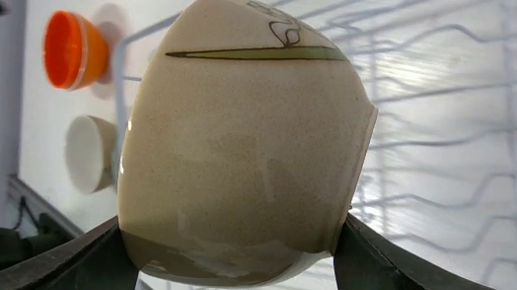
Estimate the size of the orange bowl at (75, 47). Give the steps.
Actual span: about 10.4 cm
Opposite edges: (75, 14), (75, 88)
Span in the image = 88 - 14 = 74 px
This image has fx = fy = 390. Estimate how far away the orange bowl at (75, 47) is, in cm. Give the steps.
Depth = focal length * actual span / span in the image = 390 * 10.4 / 74 = 54.8 cm
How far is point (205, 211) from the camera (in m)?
0.105
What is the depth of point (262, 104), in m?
0.104
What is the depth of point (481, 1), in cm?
27.7
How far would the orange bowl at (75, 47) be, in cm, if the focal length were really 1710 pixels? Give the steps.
Depth = focal length * actual span / span in the image = 1710 * 10.4 / 74 = 240.3 cm
